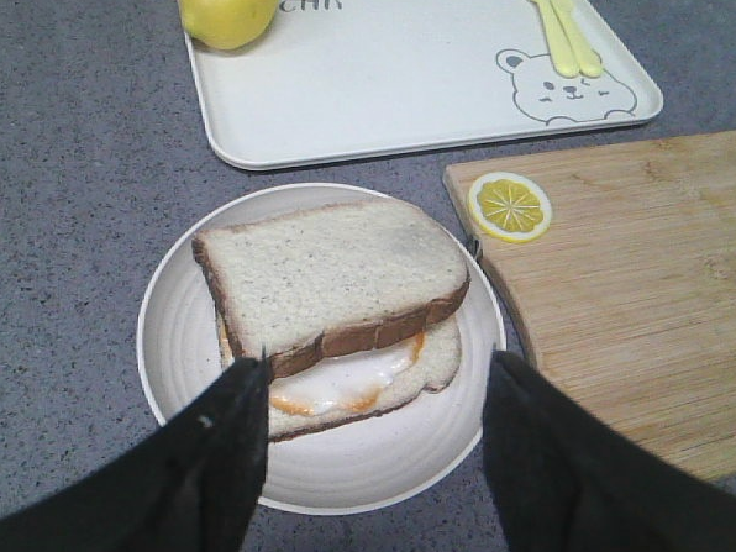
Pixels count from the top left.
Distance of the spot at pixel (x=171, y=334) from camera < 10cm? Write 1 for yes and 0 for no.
0
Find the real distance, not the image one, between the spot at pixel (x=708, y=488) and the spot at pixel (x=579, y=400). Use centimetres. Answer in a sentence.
In the real scene, the spot at pixel (x=708, y=488) and the spot at pixel (x=579, y=400) are separated by 28cm, point to point.
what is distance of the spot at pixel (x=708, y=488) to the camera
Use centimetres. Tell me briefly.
The spot at pixel (x=708, y=488) sits 7cm from the camera.
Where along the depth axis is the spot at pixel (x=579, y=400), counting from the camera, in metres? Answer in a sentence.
From the viewpoint of this photo, the spot at pixel (x=579, y=400) is 0.34m away.
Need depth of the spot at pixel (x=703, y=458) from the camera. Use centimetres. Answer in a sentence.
The spot at pixel (x=703, y=458) appears at a camera distance of 34cm.
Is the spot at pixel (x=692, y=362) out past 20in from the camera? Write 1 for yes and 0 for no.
0
